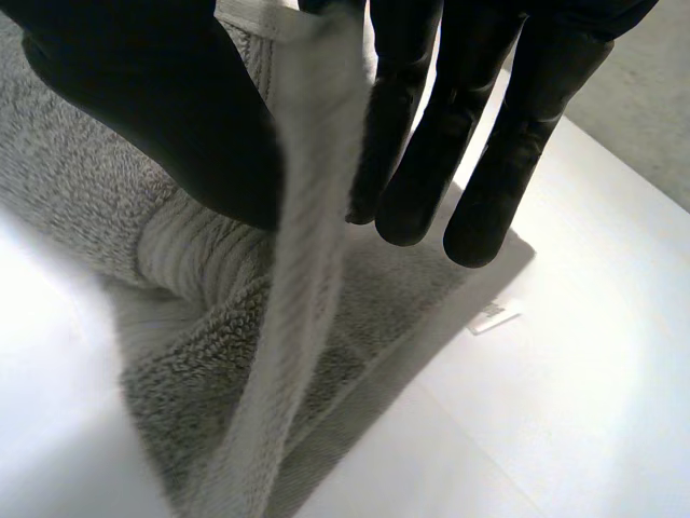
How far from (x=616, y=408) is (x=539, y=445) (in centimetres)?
7.4

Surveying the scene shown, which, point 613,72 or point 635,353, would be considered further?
point 613,72

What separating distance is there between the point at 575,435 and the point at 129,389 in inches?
8.45

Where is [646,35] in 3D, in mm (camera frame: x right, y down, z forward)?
(369, -267, 509)

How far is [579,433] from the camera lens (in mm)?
223

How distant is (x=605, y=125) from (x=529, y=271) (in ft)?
1.31

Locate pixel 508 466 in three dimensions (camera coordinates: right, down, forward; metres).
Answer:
(0.077, 0.097, 0.193)

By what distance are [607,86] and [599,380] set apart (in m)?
0.46

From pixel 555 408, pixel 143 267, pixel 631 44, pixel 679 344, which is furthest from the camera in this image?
pixel 631 44

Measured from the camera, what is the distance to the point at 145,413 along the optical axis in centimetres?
14.6

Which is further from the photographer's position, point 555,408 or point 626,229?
point 626,229

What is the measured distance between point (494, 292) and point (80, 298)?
0.22 m

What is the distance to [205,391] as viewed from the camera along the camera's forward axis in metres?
0.15

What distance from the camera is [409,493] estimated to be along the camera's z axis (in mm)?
167

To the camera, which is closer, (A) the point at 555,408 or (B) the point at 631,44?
(A) the point at 555,408

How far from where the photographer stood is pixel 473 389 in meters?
0.21

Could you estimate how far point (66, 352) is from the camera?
0.15 metres

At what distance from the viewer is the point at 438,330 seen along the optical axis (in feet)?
0.74

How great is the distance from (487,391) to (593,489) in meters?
0.07

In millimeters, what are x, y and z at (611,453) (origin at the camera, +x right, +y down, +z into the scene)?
(143, 105, 223)

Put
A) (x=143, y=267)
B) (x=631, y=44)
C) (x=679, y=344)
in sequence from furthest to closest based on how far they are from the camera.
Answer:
1. (x=631, y=44)
2. (x=679, y=344)
3. (x=143, y=267)

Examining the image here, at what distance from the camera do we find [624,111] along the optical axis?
0.55 metres

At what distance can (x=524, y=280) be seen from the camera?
0.29 m
